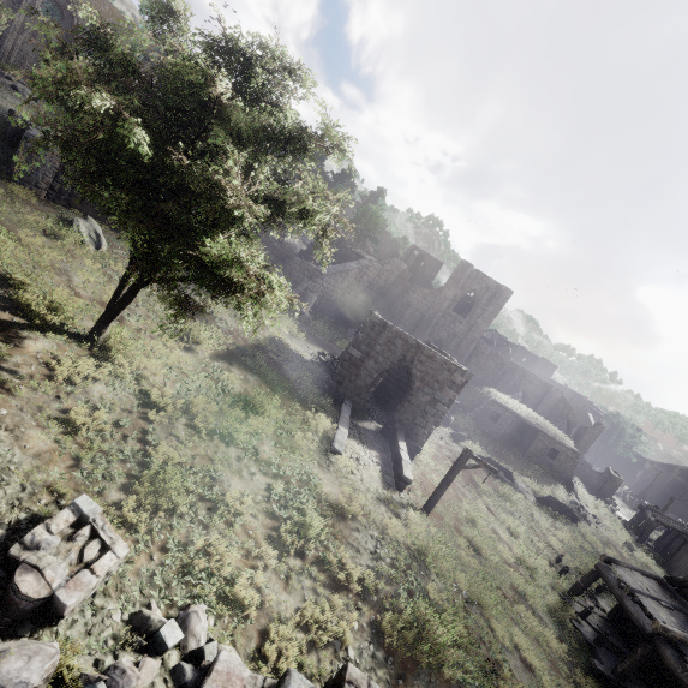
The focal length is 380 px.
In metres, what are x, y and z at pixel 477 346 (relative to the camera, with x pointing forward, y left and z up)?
(40.19, -13.71, -0.15)

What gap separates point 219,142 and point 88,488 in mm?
7588

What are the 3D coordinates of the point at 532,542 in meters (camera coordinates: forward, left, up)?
(22.57, -10.61, -11.12)

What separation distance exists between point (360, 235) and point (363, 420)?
33.8 m

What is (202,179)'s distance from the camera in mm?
7669

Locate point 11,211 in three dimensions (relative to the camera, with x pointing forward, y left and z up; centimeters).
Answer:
(1462, 1322, 527)

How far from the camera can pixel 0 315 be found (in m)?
9.86

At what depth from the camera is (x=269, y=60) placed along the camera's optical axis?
29.9ft

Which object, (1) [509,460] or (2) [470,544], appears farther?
(1) [509,460]

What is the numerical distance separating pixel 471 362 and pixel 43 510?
126 feet

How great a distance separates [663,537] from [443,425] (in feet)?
84.9

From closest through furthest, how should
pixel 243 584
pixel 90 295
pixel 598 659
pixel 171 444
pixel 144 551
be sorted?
pixel 144 551 → pixel 243 584 → pixel 171 444 → pixel 90 295 → pixel 598 659

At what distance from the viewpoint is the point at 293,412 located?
15278 mm

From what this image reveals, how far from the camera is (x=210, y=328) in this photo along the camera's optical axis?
636 inches

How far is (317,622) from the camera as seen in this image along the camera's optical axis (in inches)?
354

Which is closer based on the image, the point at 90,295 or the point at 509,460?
the point at 90,295

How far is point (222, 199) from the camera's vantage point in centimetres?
795

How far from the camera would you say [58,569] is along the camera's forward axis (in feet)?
19.5

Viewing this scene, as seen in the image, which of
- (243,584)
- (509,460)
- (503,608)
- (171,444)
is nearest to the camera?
(243,584)

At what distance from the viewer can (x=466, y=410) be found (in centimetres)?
3365

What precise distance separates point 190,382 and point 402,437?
11019mm

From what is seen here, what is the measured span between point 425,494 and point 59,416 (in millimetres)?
15561

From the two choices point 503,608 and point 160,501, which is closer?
point 160,501
